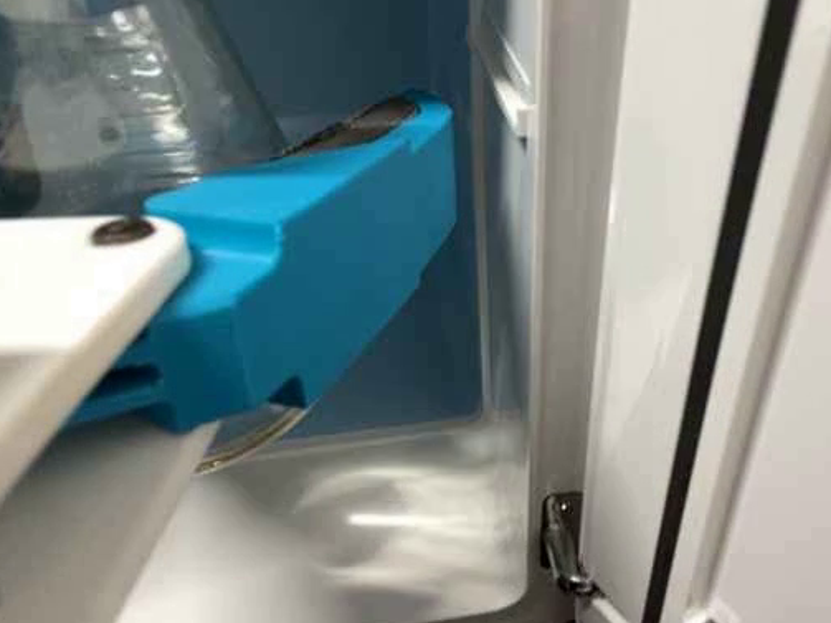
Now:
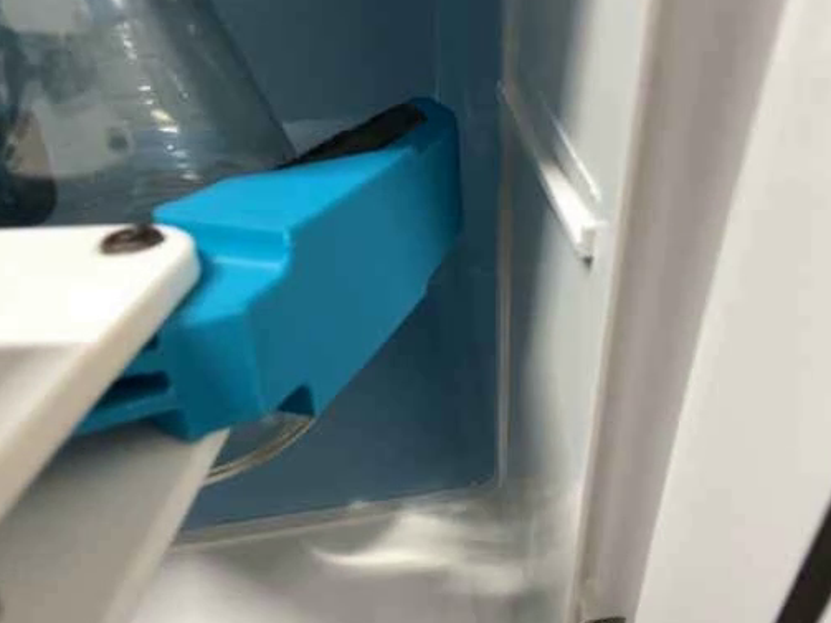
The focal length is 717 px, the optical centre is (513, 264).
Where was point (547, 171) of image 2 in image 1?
[498, 82]
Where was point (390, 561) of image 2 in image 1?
[386, 479]
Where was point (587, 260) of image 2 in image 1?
[523, 139]
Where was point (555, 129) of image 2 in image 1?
[502, 43]
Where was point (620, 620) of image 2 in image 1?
[576, 498]
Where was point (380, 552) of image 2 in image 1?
[377, 472]
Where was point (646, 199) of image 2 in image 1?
[560, 76]
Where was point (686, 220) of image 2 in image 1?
[592, 94]
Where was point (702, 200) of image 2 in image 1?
[603, 75]
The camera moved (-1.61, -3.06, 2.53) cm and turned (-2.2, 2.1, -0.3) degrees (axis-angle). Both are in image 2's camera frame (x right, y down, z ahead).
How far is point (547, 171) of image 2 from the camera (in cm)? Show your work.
Match in image 1: (498, 82)
Lens distortion: small
With the camera's turn undone = (498, 82) rotated by (2.2, -2.1, 0.3) degrees = (472, 52)
Shift in y = 52 - 171 = -119 px
Pixels from centre = 52 - 264 = -212 px
Depth = (focal length * move down - pixels from centre * move ahead) / shift = (717 * (-3.06) - (-212) * 2.53) / (-119) = (-2194.02 - (-536.36)) / (-119) = -1657.66 / (-119) = 13.9 cm
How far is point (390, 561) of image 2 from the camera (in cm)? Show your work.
Match in image 1: (386, 479)
Lens distortion: small
With the camera's turn undone = (386, 479) rotated by (2.2, -2.1, 0.3) degrees = (359, 450)
Shift in y = 450 - 561 = -111 px
Pixels from centre = 450 - 264 = 186 px
Depth = (focal length * move down - pixels from centre * move ahead) / shift = (717 * (-3.06) - 186 * 2.53) / (-111) = (-2194.02 - 470.58) / (-111) = -2664.6 / (-111) = 24.0 cm
